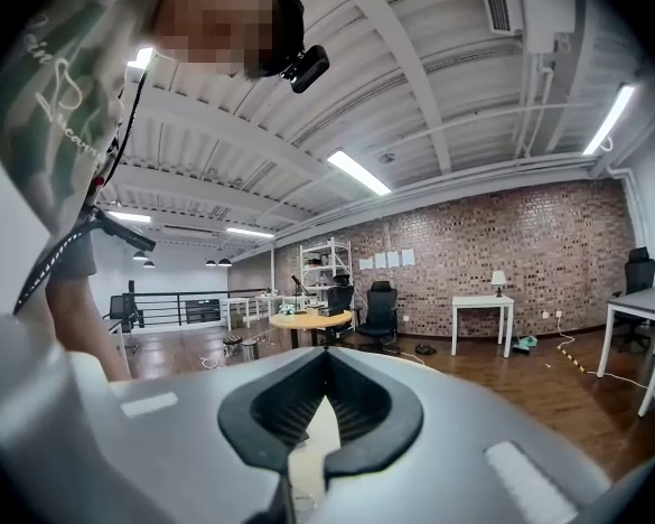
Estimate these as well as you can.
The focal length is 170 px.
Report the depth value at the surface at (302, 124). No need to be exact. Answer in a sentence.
The estimated depth of the surface at (302, 124) from the camera is 1.7 meters.
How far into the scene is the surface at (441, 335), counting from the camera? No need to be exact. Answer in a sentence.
The estimated depth of the surface at (441, 335) from the camera is 2.4 meters.
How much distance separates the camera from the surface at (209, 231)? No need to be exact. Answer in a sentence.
The surface at (209, 231) appears at a camera distance of 4.6 meters.
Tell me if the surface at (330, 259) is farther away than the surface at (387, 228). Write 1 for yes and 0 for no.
1
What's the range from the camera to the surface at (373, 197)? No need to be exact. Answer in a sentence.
The surface at (373, 197) appears at a camera distance of 2.8 meters.
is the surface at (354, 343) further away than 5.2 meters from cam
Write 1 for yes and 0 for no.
0
